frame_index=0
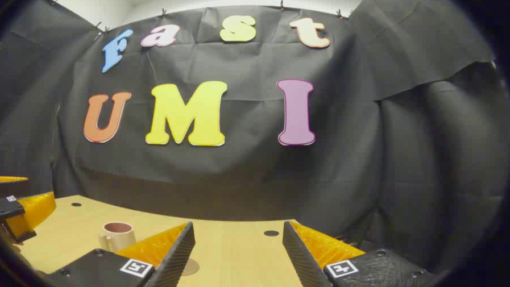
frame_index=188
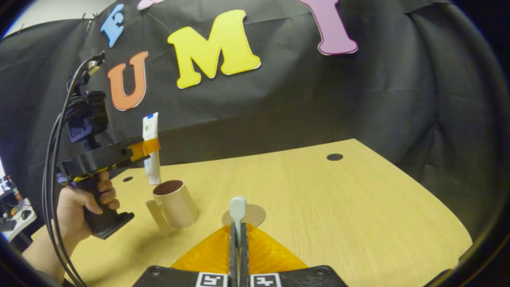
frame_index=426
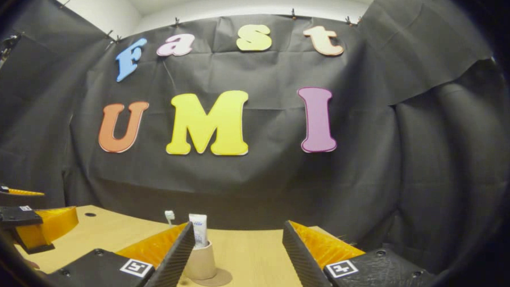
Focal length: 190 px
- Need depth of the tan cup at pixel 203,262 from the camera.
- ~288 mm
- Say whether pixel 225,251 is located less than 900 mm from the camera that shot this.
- yes
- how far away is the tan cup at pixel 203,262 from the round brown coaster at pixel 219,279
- ~70 mm
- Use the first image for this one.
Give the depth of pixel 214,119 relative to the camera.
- ~717 mm
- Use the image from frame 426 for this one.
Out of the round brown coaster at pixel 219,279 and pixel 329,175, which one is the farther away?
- pixel 329,175
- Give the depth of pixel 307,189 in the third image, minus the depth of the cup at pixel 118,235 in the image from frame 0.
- 382 mm
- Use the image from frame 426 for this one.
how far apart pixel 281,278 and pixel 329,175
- ~472 mm
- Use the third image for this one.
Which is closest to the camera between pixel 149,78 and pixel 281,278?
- pixel 281,278
